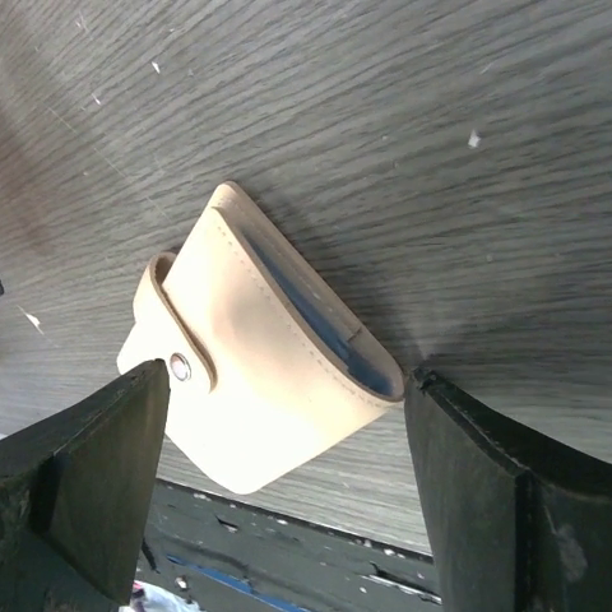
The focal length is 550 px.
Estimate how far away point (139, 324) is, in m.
0.189
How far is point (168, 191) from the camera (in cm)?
17.8
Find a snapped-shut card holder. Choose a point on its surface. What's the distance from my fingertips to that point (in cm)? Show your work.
Where the fingertips would meet: pixel (285, 380), depth ≈ 14.9 cm
Snapped-shut card holder: pixel (286, 375), depth ≈ 15.3 cm
Ahead = object depth - fingertip depth = 15.3 - 14.9 = 0.4 cm
Right of the fingertips ≈ 0.0 cm
Down from the fingertips ≈ -0.1 cm
Total distance = sqrt(ahead^2 + right^2 + down^2) = sqrt(0.4^2 + 0.0^2 + (-0.1)^2) = 0.4 cm
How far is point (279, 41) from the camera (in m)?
0.127
